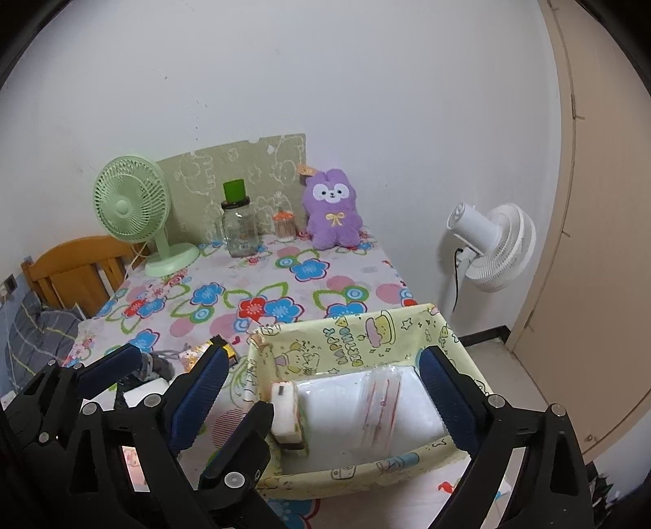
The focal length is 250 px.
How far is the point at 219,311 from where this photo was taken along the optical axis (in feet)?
1.398

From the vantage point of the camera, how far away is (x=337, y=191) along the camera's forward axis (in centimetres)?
60.1

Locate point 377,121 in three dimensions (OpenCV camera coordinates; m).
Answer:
(0.151, -0.439, 0.589)

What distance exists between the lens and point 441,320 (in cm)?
23.5

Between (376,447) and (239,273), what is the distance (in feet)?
1.469

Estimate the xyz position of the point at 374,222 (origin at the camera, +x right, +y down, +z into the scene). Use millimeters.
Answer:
(159, -175, 750)

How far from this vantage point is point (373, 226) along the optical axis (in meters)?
0.757

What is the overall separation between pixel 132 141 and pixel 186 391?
2.694ft

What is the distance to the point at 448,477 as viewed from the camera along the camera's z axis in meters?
0.169

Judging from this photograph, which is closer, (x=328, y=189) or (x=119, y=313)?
(x=119, y=313)

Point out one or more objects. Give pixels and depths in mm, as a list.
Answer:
- small white packet (285, 407): 188 mm
- yellow fabric bin (366, 338): 266 mm

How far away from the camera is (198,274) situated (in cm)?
54.7

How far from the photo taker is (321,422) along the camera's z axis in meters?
0.240

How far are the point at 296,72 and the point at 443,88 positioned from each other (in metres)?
0.437

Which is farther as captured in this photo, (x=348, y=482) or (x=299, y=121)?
(x=299, y=121)

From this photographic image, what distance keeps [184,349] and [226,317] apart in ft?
0.313

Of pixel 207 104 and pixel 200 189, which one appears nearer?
pixel 207 104

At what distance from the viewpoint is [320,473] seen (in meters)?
0.124
